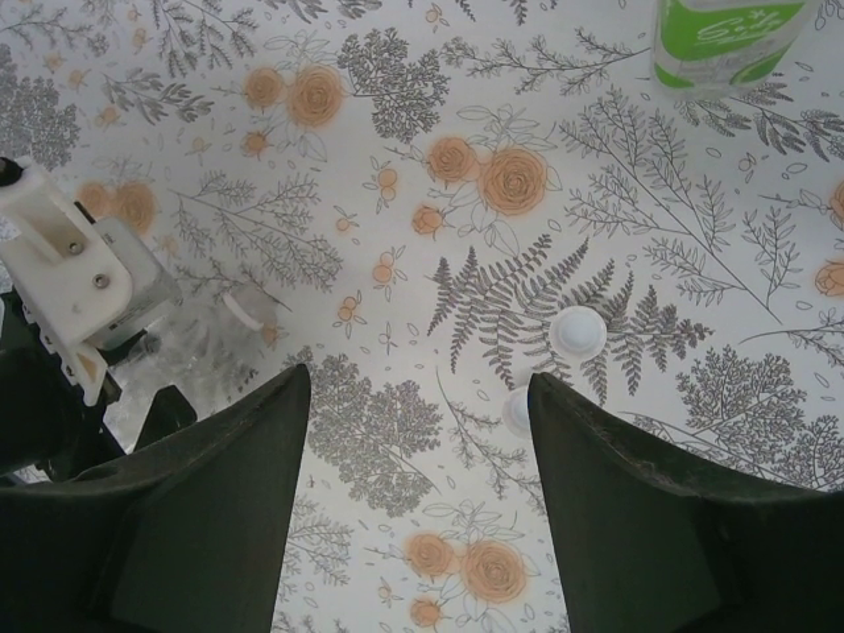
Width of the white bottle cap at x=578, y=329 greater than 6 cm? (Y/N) N
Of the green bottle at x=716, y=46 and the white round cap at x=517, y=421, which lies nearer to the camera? The nearer one is the green bottle.
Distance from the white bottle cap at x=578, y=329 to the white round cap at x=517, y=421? Estimated: 6.6 cm.
